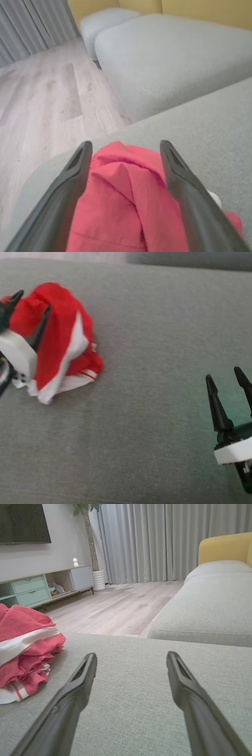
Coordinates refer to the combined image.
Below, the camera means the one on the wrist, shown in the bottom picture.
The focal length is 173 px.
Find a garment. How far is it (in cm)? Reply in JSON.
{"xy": [3, 651], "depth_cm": 25.1}
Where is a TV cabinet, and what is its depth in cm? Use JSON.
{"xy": [31, 591], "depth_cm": 204.9}
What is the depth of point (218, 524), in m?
2.807
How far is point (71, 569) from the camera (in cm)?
255.5
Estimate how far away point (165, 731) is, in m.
0.185
